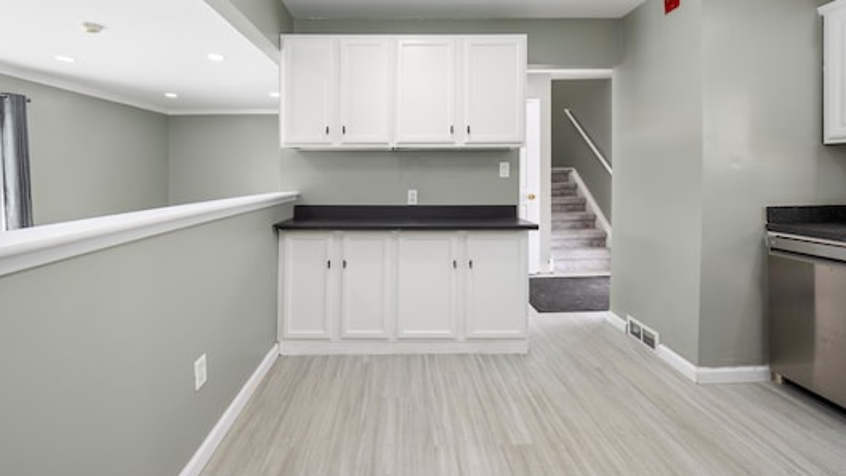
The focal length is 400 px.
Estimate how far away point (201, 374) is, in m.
1.732
